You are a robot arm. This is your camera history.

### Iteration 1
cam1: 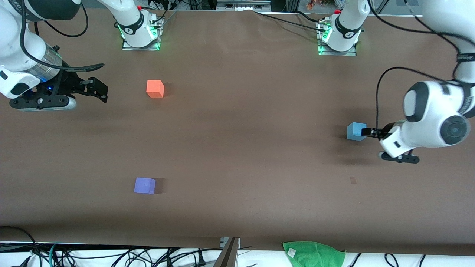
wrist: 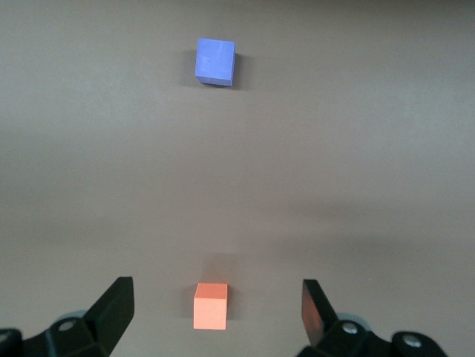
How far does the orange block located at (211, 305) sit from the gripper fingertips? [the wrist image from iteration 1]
Around 16.1 inches to the orange block located at (211, 305).
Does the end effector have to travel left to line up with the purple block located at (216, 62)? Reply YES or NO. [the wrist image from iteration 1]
YES.

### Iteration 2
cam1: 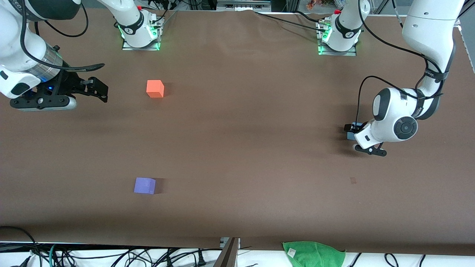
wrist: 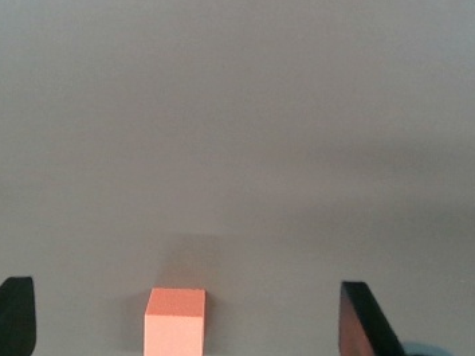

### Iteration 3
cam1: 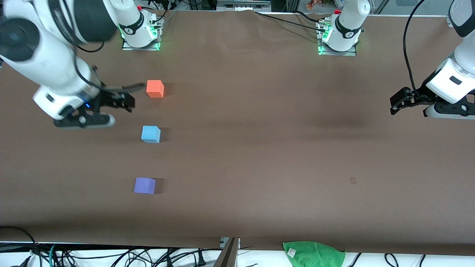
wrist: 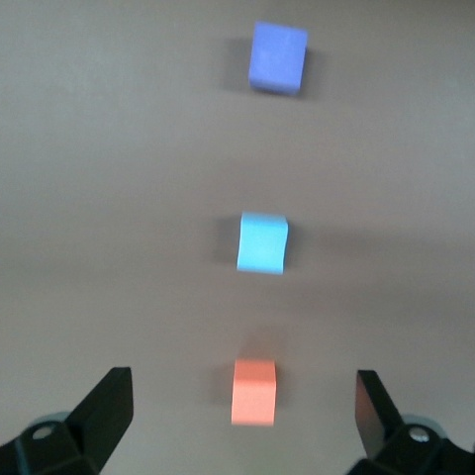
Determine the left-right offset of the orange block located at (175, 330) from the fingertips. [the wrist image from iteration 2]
Something like 1.5 inches left.
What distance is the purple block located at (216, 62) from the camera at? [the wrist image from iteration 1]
The camera is 18.2 inches from the purple block located at (216, 62).
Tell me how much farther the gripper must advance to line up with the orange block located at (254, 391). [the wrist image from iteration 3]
13.8 inches along the approach axis.
